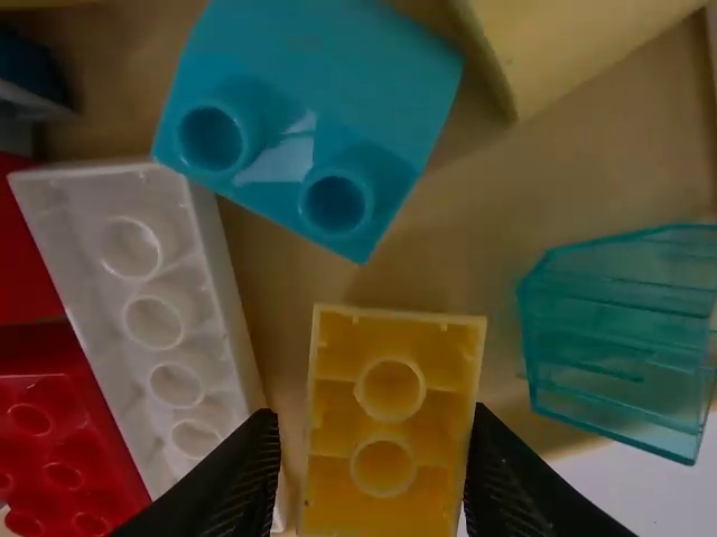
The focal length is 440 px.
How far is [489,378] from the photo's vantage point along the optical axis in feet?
0.342

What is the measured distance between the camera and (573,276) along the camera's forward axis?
0.086 meters

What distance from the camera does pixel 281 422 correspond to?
0.365ft

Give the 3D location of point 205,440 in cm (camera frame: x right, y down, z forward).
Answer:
(-3.7, 3.8, 10.0)

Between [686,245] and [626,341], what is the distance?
0.023 metres

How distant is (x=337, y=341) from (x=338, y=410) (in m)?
0.013

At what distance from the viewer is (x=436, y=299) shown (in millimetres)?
96

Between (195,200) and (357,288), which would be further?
(357,288)

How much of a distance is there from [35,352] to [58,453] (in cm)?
2.2

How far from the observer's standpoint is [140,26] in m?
0.075

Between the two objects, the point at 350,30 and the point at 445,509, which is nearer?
the point at 350,30

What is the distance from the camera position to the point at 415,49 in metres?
0.061

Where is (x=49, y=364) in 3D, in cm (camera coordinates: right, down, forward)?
(-6.4, 1.8, 8.6)

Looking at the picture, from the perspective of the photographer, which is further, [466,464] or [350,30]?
[466,464]

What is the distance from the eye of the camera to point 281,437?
0.113 meters

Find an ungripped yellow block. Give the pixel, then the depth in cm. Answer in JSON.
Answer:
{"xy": [385, 431], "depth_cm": 8.0}

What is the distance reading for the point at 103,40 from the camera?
3.00 inches

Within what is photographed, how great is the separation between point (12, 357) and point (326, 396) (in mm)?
66
